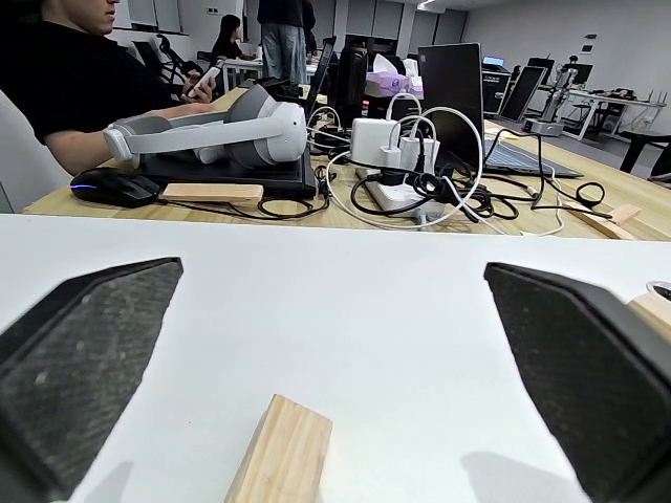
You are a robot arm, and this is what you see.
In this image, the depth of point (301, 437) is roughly 16.0 cm.
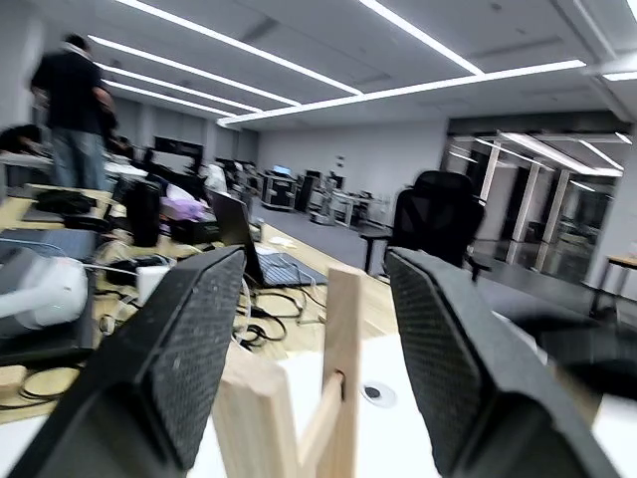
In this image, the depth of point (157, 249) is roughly 99.4 cm.
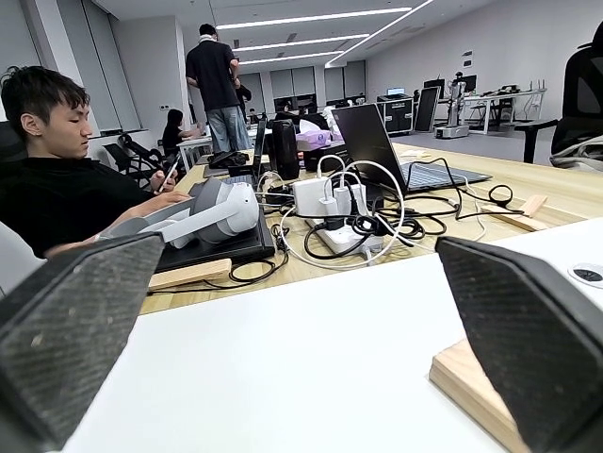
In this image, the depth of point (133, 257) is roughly 7.6 cm.
